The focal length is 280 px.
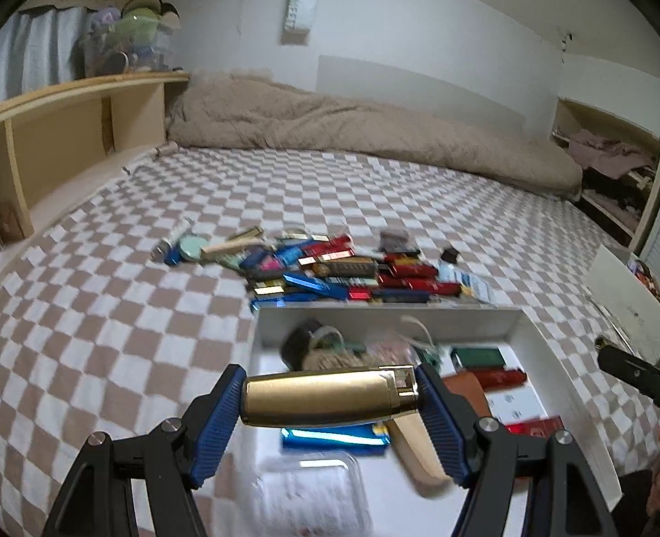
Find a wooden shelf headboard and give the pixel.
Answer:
(56,136)

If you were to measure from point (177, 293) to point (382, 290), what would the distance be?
253 millimetres

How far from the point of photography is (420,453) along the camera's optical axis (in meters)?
0.161

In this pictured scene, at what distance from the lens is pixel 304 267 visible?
15.04 inches

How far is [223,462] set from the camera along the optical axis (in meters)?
0.158

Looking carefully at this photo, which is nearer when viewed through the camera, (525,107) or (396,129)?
(396,129)

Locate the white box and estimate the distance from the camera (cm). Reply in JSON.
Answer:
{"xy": [388, 323], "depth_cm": 26.9}

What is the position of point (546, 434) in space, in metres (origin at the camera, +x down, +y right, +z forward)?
(0.147, 0.204, 0.167)

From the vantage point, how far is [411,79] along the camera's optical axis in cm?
107.9

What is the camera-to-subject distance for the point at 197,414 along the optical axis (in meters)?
0.071

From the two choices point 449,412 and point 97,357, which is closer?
point 449,412

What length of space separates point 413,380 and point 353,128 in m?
1.040

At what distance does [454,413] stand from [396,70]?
141.1cm

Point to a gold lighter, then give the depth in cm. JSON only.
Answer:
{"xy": [330, 398], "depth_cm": 9.7}

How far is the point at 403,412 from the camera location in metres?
0.096

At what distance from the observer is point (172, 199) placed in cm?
52.3

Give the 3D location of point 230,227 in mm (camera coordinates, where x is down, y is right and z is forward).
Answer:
(-75, -175, 472)

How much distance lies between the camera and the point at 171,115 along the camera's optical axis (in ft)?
2.766

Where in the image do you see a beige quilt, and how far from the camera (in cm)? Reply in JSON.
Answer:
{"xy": [353, 128], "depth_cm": 96.7}

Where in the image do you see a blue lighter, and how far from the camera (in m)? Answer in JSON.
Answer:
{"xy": [334, 439], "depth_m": 0.180}

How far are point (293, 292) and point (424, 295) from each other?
165 mm

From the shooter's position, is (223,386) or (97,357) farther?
(97,357)

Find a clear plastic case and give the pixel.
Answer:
[311,503]
